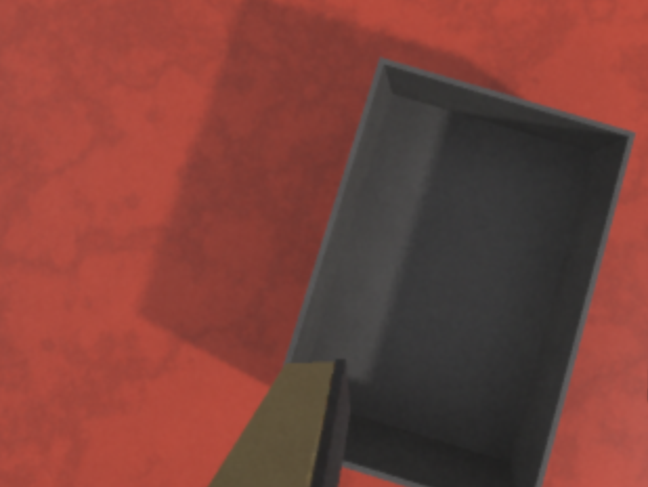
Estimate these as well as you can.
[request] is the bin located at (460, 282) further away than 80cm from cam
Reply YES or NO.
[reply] NO
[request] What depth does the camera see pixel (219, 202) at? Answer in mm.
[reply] roughly 486mm
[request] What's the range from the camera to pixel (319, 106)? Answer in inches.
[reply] roughly 18.7in
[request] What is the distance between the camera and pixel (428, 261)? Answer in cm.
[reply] roughly 46.3cm
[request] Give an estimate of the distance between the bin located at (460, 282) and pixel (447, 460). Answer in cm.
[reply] roughly 10.5cm
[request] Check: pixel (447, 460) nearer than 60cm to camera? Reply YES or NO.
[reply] YES
